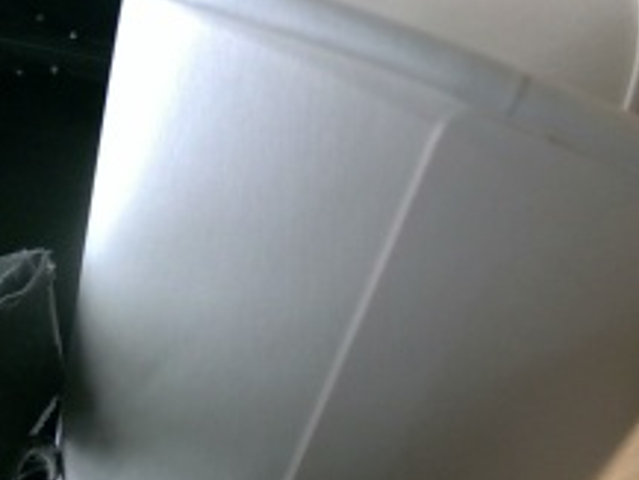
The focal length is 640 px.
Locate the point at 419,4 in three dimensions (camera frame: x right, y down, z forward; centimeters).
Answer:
(2.6, -6.2, 16.8)

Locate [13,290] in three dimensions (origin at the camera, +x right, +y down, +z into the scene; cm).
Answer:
(-3.7, 0.6, 7.8)

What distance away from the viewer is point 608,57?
160mm

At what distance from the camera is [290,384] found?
0.075 metres

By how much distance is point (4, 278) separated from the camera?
0.251 feet

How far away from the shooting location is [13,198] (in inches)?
56.43

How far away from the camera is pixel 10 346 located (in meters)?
0.074

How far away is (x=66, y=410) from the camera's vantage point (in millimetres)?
86

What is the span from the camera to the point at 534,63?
0.163 m

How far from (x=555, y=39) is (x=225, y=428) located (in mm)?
133

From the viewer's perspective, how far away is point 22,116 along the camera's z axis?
4.958 feet

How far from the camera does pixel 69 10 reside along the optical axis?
59.27 inches

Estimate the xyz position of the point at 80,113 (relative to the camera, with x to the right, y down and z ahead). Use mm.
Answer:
(-573, -305, 1534)
